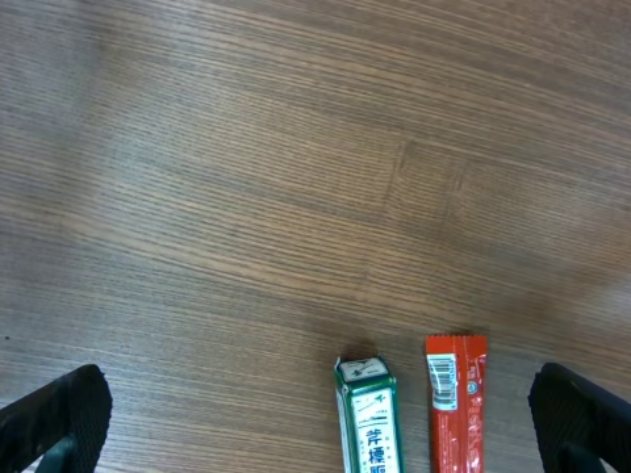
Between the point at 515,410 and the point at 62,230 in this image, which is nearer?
the point at 62,230

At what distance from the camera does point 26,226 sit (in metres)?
0.224

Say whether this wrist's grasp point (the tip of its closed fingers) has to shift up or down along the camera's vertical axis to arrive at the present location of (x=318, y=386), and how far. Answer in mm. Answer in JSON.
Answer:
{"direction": "down", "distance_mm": 54}

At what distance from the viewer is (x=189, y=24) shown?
22.0 centimetres

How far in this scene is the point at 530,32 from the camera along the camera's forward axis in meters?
0.236

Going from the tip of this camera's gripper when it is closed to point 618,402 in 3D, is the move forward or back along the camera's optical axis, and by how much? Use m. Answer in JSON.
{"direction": "back", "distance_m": 0.023}

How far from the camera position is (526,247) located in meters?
0.249

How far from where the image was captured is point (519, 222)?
0.812ft

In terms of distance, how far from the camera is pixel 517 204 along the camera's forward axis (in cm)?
24.6

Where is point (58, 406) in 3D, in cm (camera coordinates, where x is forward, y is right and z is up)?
(7.8, -4.7, -3.1)

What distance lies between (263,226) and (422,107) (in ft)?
0.361

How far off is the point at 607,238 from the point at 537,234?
46 millimetres

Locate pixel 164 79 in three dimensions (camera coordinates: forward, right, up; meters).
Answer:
(0.222, -0.078, 0.082)

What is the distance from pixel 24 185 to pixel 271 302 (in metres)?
0.142

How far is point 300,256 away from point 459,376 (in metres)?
0.115

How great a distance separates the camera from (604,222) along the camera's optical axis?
0.826 feet

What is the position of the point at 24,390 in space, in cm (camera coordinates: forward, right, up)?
(23.3, -15.9, -8.5)

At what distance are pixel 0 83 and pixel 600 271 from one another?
0.349 metres

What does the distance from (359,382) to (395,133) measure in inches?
5.36

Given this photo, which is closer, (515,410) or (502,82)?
(502,82)

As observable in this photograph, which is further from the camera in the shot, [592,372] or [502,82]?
[592,372]

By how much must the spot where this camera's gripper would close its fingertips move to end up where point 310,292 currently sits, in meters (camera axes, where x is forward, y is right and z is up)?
(0.146, -0.003, 0.003)

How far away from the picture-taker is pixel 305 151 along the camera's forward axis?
23.2 centimetres

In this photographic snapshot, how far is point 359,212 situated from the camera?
23.9cm

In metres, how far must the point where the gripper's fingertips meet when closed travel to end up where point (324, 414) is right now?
0.170
